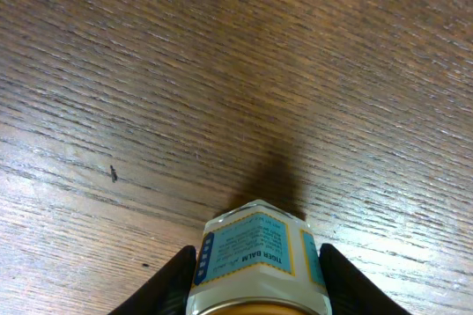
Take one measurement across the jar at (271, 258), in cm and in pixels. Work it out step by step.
Physical span: about 3.8 cm
Endpoints: (197, 258), (318, 258)
Apparent span = 318 - 197 = 121 px
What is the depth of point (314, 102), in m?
0.089
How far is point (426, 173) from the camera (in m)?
0.100
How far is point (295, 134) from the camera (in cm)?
9.3
